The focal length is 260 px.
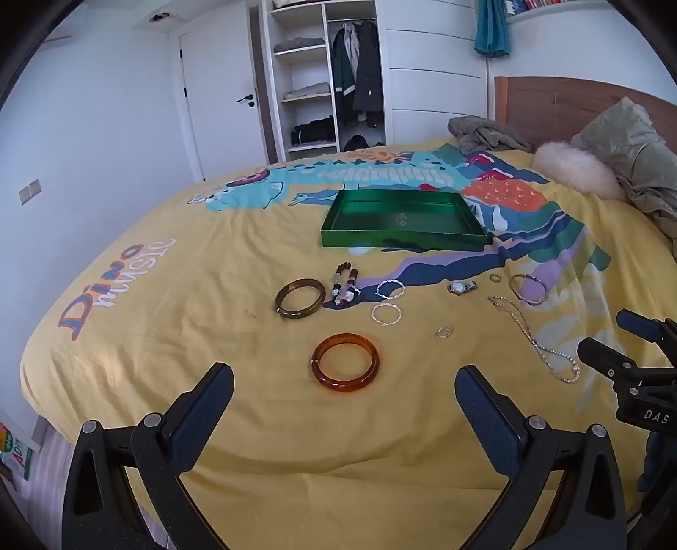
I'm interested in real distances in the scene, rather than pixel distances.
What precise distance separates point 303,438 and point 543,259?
47.9cm

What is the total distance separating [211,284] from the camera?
1.381 ft

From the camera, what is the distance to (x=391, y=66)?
1.182 metres

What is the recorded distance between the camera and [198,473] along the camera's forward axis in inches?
6.98

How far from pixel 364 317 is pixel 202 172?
265.4 cm

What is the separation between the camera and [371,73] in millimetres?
1248

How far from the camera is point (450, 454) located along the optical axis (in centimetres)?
19.3

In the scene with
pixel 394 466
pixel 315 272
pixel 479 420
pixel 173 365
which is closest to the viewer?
pixel 479 420

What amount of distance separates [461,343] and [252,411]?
25.0 centimetres

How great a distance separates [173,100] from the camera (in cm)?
160.5

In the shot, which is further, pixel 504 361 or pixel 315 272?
pixel 315 272

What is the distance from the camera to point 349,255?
1.472 feet

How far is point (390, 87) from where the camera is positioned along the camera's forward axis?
1279 millimetres

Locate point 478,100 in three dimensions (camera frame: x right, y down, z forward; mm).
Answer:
(911, -1282, 1253)

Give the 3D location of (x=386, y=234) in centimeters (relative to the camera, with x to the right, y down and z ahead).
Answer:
(7.3, -9.4, 44.1)

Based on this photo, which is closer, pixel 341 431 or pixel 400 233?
pixel 341 431

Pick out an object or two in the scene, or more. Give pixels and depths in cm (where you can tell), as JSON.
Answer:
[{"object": "open wardrobe", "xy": [326, 77]}, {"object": "bead bracelet", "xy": [347, 284]}, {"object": "white fur collar", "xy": [575, 169]}, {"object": "green tray", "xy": [333, 237], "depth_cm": 45.9}, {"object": "metal bangle", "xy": [528, 288]}, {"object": "brown bangle", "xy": [299, 298]}]

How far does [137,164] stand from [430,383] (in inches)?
91.94
